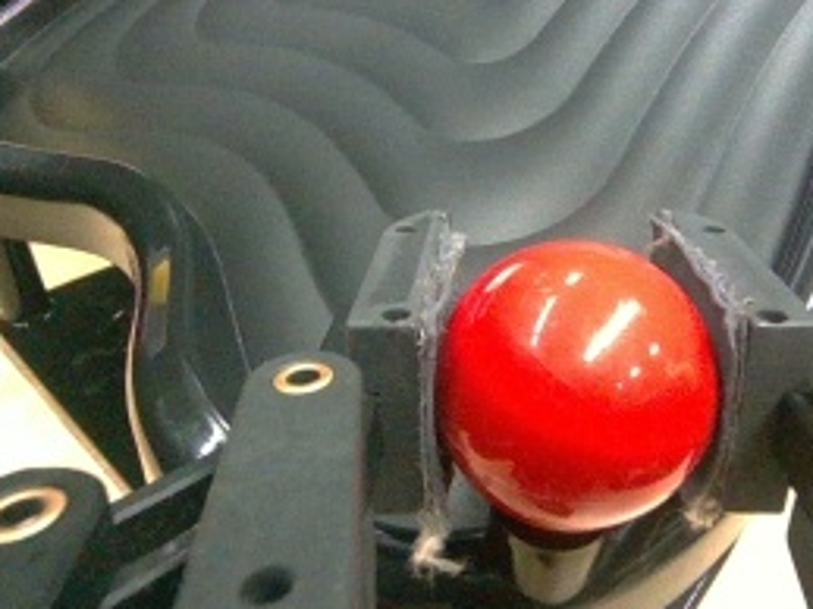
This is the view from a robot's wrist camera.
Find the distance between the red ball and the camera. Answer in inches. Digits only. 2.9
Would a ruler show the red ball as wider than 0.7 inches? Yes.
